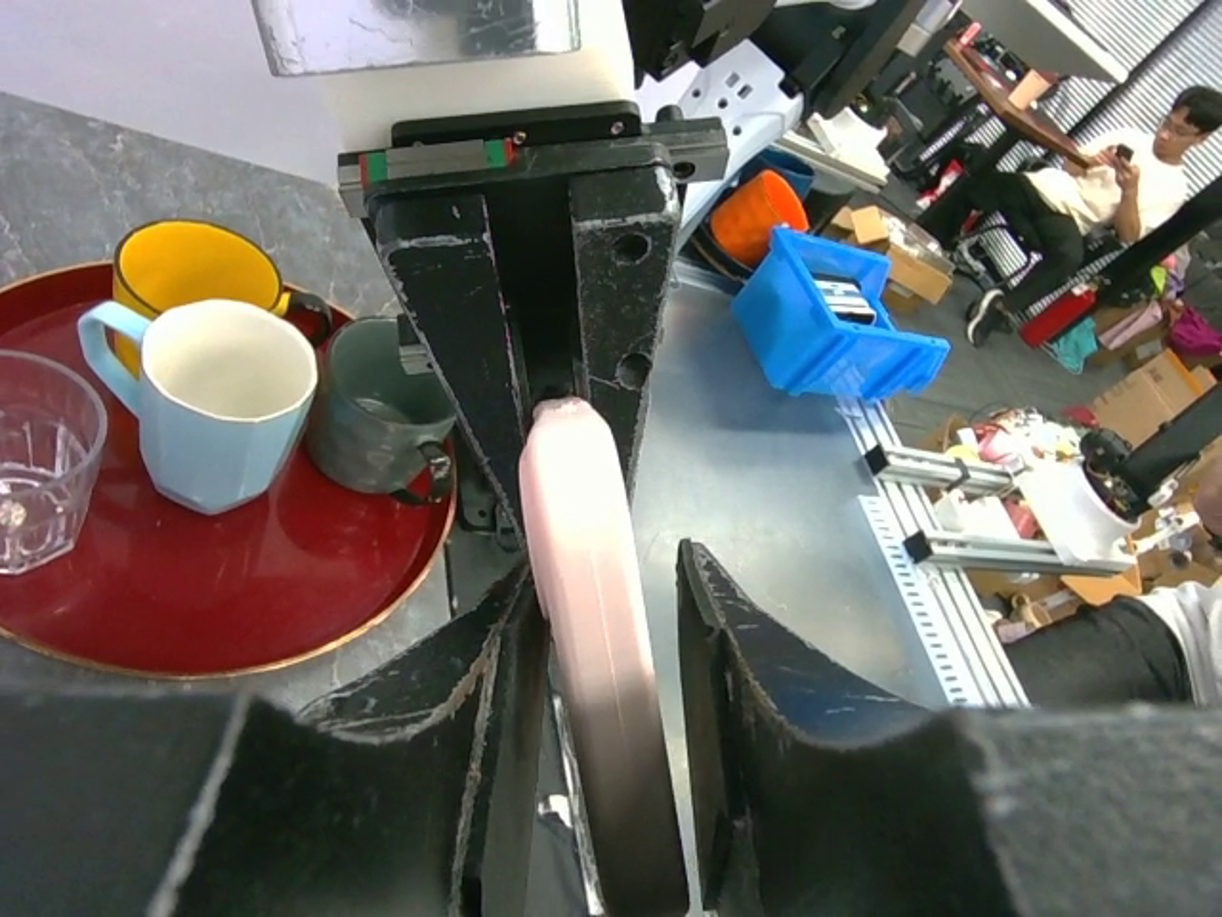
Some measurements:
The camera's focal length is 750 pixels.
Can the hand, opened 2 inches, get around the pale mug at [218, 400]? No
